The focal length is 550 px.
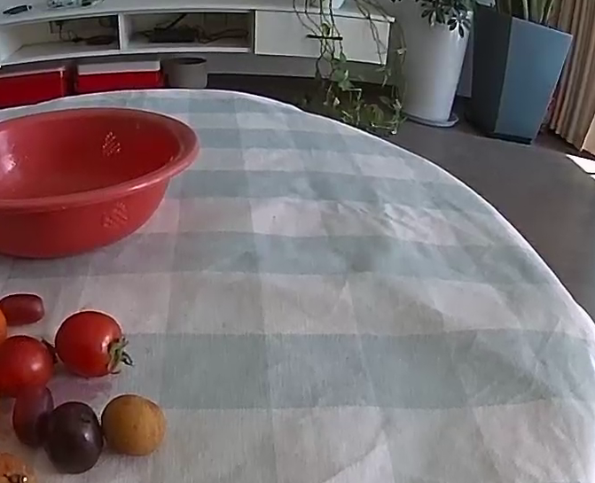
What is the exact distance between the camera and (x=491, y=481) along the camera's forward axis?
0.738ft

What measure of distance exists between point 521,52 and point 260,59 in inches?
44.81

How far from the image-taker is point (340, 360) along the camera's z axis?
28.3cm

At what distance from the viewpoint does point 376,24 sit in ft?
6.585

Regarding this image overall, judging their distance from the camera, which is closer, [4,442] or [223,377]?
[4,442]

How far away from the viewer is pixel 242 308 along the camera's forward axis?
309 millimetres

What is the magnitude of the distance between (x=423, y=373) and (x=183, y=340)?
13.1 cm

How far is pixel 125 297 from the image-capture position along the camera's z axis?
306 mm

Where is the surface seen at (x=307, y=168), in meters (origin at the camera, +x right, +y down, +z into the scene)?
(0.010, -0.066, 0.493)

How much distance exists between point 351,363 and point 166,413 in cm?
10.1

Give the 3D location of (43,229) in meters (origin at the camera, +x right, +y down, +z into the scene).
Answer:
(-0.145, -0.011, 0.293)

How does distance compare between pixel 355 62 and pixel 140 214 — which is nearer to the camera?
pixel 140 214

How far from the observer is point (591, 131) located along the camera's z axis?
2.311 m

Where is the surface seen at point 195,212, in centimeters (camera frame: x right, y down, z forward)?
(-7.5, -2.2, 40.1)

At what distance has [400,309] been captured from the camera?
0.326m

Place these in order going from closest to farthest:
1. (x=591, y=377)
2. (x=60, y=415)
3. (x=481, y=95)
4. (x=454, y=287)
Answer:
(x=60, y=415), (x=591, y=377), (x=454, y=287), (x=481, y=95)

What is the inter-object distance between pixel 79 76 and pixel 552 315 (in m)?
2.152

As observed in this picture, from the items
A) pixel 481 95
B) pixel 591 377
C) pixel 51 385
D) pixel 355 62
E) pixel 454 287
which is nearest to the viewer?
pixel 51 385

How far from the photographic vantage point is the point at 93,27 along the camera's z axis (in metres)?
2.107

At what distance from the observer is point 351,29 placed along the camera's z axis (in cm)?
199.8

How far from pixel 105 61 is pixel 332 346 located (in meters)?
2.103

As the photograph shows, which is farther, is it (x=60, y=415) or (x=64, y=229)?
(x=64, y=229)

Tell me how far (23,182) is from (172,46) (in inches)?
71.07
